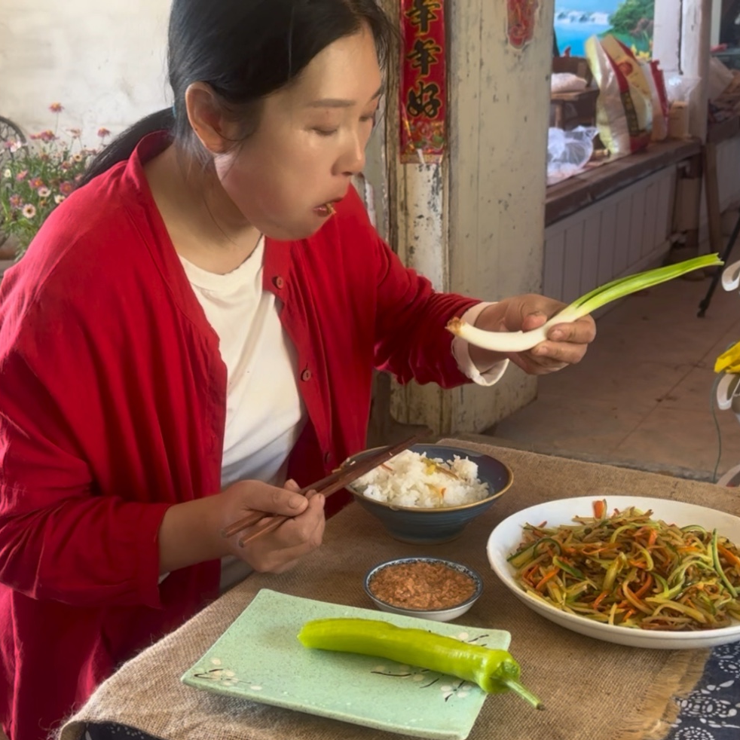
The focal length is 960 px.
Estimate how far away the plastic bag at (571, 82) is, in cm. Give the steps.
Edges: (550, 83), (588, 83)
True span ≈ 21.5 cm
Span in pixels = 588 - 550 = 38 px
Distance = focal length * true span / span in pixels = 960 * 21.5 / 38 = 543.2 cm
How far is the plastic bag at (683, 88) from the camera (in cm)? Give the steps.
Edges: (664, 80), (698, 80)
True span ≈ 21.1 cm
Span in pixels = 698 - 664 = 34 px
Distance = focal length * true span / span in pixels = 960 * 21.1 / 34 = 595.8 cm
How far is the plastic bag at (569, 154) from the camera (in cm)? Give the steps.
Edges: (551, 126), (551, 184)
True span ≈ 30.9 cm
Span in pixels = 184 - 126 = 58 px
Distance = focal length * true span / span in pixels = 960 * 30.9 / 58 = 511.4 cm
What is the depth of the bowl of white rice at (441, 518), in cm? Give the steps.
Edges: (391, 536), (490, 456)
True span ≈ 16.9 cm
Span in pixels = sqrt((490 - 391)^2 + (536 - 456)^2) = 127 px
Distance = focal length * true span / span in pixels = 960 * 16.9 / 127 = 127.7 cm
